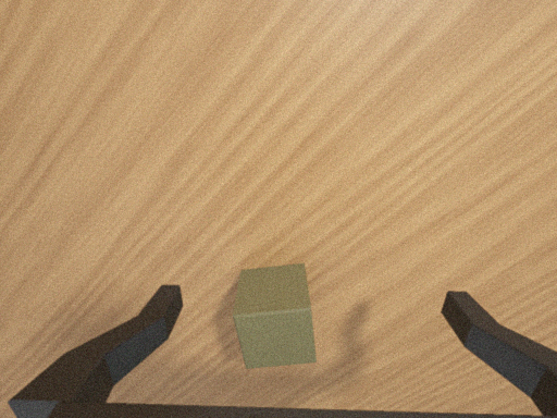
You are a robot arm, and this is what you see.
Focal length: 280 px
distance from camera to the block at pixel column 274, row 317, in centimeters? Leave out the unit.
13.6
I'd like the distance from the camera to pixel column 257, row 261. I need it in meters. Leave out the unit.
0.168
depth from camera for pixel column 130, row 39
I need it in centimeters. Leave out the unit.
12.1
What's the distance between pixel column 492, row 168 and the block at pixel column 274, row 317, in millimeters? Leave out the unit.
133
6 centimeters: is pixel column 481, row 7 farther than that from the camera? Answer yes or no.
yes
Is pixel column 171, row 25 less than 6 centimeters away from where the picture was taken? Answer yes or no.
no
